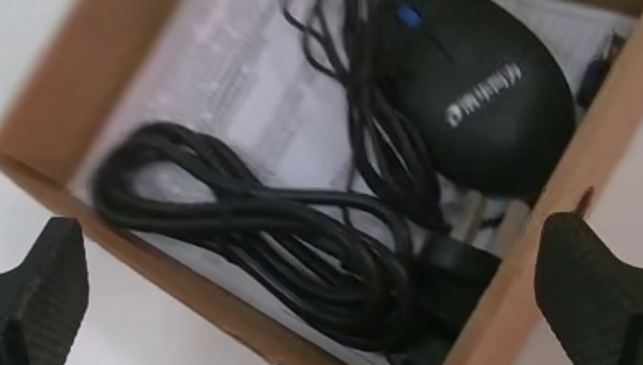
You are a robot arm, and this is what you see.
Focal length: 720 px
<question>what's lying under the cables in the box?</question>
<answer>A whitish sheet that looks like paper with faint printing is under the cables.</answer>
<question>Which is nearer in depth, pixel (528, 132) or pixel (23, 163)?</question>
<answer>pixel (528, 132)</answer>
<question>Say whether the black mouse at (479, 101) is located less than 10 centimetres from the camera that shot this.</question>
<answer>no</answer>
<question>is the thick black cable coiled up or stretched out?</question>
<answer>The thick black cable is coiled up in a looped bundle.</answer>
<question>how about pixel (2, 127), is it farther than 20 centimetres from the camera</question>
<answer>yes</answer>
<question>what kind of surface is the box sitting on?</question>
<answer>The box is on a plain white or pale surface.</answer>
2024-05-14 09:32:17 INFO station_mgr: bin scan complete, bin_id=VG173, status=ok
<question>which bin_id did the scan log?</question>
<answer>The logged bin_id is VG173.</answer>
